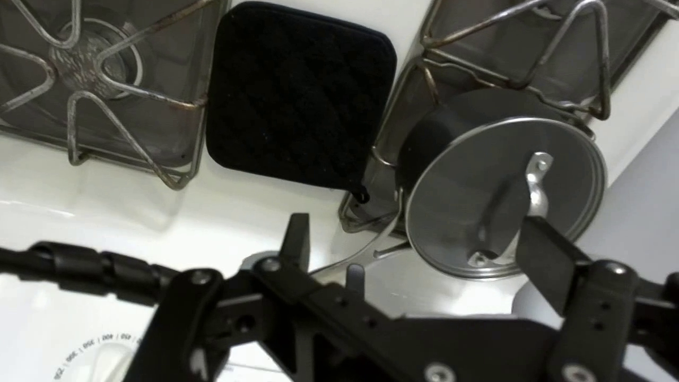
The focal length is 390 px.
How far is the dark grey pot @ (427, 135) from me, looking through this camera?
339 mm.
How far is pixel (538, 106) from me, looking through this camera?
316 mm.
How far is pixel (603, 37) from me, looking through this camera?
347 mm.
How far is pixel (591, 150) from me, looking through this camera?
320 mm.
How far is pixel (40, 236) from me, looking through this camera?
459 mm.
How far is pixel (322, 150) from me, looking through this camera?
414 mm.
